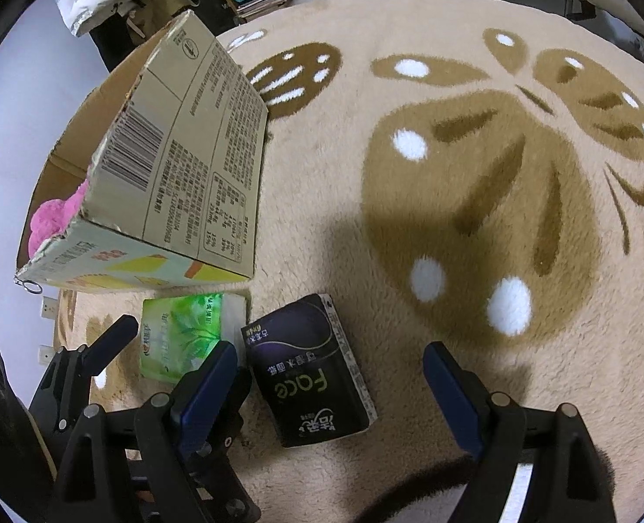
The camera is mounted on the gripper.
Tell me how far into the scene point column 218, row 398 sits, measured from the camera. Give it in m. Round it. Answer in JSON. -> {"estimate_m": 0.09}
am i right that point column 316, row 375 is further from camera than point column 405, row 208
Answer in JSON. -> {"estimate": false}
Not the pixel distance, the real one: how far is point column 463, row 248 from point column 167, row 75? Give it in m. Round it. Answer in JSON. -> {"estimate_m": 0.16}
